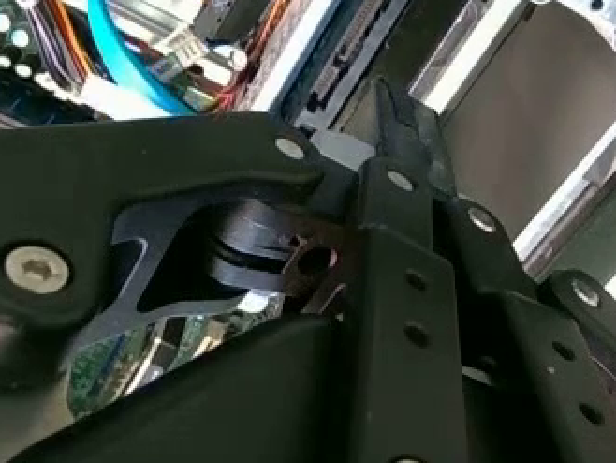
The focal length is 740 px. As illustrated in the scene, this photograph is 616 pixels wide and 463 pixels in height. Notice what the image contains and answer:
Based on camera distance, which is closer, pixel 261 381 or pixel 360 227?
pixel 261 381

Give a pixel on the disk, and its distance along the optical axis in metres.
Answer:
(347, 53), 0.188 metres

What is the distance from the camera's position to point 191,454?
0.225 feet

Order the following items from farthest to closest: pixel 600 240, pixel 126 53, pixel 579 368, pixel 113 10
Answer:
pixel 113 10 > pixel 600 240 > pixel 126 53 > pixel 579 368

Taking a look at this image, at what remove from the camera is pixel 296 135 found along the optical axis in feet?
0.403

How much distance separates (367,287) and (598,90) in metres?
0.169

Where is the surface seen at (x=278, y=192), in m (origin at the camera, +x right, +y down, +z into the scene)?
(-0.004, -0.006, 0.111)

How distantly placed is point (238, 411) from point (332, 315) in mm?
25

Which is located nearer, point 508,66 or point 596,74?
point 596,74

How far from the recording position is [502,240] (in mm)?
124

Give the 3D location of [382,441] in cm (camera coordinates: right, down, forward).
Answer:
(0.7, 1.9, 6.9)

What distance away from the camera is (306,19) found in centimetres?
18.9

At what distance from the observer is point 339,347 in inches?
3.45

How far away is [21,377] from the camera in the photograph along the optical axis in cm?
7.3

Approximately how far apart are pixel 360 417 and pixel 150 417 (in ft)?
0.064

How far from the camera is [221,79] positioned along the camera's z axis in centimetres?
30.2

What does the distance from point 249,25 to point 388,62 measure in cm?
5.3

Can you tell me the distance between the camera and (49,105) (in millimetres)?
334
